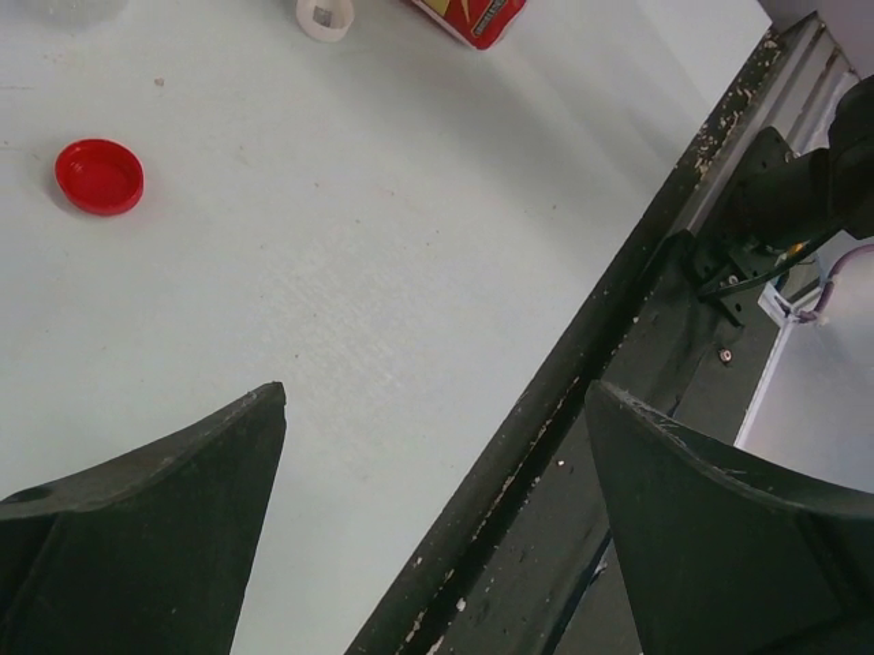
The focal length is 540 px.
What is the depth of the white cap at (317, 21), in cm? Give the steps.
Real size: about 3.1 cm
Edge pixels: (298, 21), (353, 21)
Size in the image = 353 - 298 = 55 px
Distance from the camera = focal length * real size / size in the image = 540 * 3.1 / 55 = 30.4 cm
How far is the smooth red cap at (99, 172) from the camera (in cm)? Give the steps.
Real size: about 3.3 cm
Edge pixels: (99, 139), (99, 214)
Size in the image = 214 - 139 = 75 px
Distance from the camera = focal length * real size / size in the image = 540 * 3.3 / 75 = 23.8 cm
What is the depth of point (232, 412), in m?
0.120
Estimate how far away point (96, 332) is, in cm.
22.2
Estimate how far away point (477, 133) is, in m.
0.335
